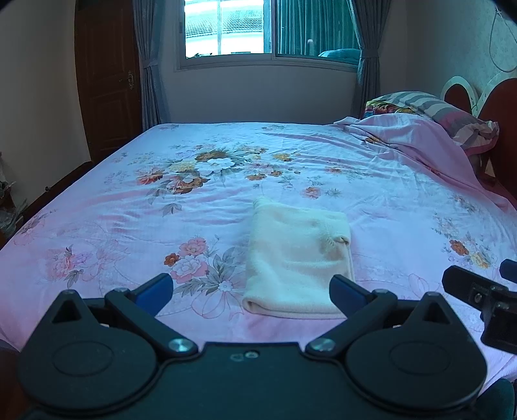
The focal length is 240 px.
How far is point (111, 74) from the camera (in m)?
1.804
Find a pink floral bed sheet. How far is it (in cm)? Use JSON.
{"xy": [193, 206], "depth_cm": 59.4}
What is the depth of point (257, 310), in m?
0.336
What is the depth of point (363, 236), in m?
0.481
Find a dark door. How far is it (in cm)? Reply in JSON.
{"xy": [109, 80], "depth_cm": 184.3}
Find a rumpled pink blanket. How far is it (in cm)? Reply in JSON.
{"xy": [420, 142], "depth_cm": 78.7}
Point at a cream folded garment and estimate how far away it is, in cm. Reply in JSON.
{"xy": [298, 258], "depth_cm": 41.0}
